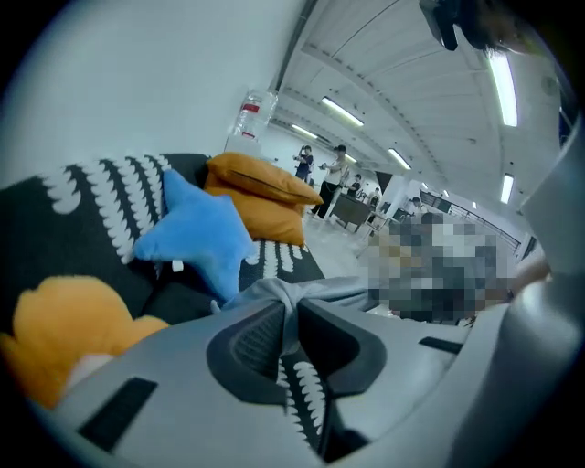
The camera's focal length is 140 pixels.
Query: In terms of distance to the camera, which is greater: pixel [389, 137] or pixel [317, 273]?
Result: pixel [389, 137]
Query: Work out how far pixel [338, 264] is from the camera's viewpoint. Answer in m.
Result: 1.57
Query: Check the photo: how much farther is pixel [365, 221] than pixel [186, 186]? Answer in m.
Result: 2.71
